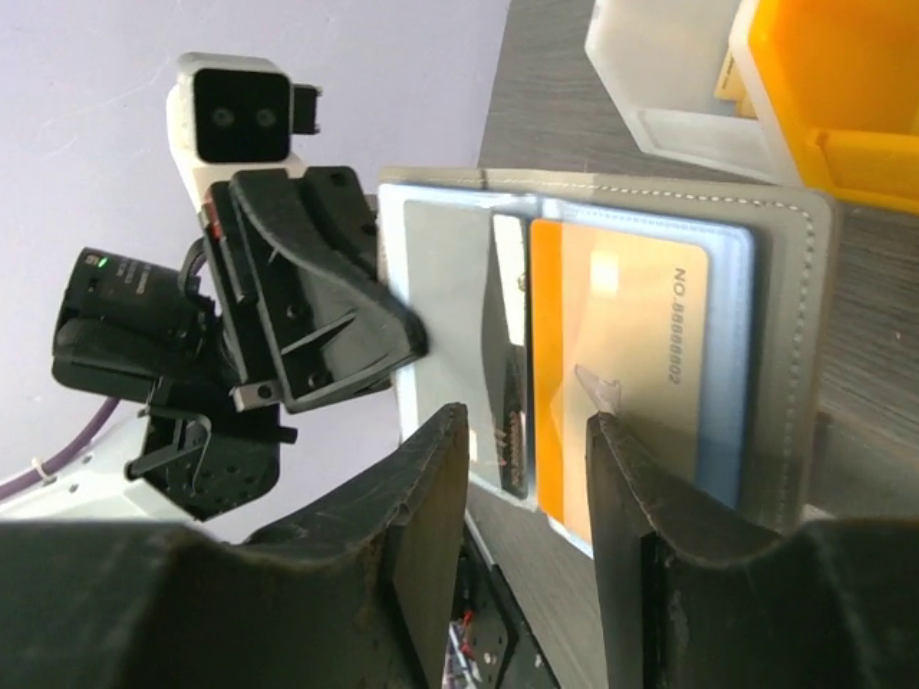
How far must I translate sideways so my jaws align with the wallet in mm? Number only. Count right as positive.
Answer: 48
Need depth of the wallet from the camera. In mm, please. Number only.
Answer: 111
